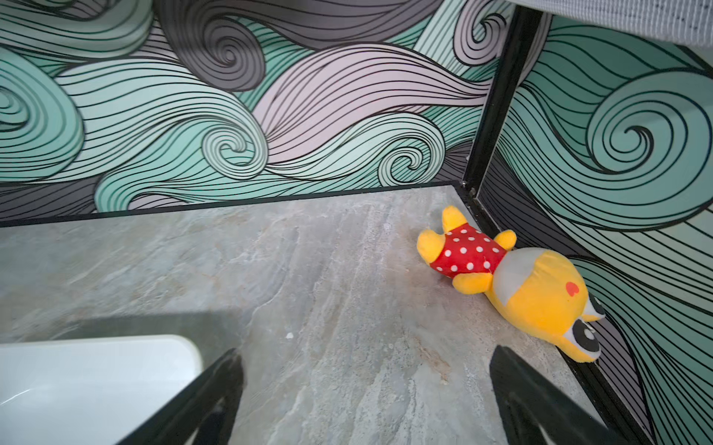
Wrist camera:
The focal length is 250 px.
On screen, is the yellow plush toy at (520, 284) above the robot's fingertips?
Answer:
yes
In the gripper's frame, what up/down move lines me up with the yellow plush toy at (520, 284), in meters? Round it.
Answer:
down 0.10 meters
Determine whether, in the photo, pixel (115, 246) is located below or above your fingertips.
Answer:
above
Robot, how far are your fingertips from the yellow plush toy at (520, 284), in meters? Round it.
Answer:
0.25 meters
